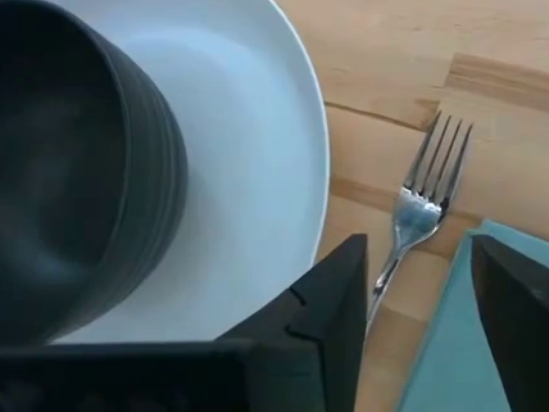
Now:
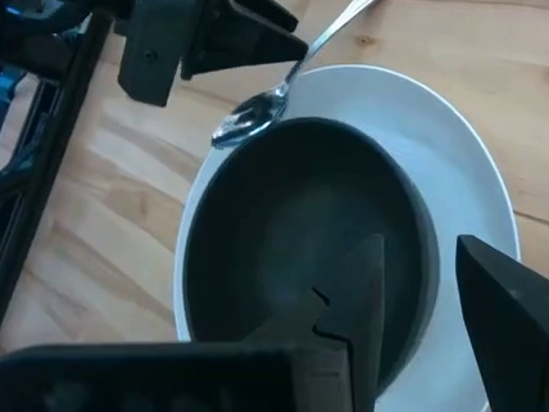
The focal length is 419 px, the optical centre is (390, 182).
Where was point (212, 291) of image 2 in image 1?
out of view
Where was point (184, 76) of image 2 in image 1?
moved
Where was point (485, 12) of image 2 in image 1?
out of view
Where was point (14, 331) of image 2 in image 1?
out of view
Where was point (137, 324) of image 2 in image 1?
out of view
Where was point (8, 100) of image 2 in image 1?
out of view
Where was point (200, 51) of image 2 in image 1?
moved
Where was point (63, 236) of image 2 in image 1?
out of view
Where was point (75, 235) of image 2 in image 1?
out of view
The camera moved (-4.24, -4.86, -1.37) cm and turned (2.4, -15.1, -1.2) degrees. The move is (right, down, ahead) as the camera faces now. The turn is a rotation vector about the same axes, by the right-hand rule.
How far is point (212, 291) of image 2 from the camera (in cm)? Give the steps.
Same point in image 1: out of view, so can't triangulate
Depth by eye ~ 25.4 cm
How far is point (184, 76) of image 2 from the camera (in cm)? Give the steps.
Same point in image 1: it moved, so can't triangulate
Depth by eye ~ 23.0 cm
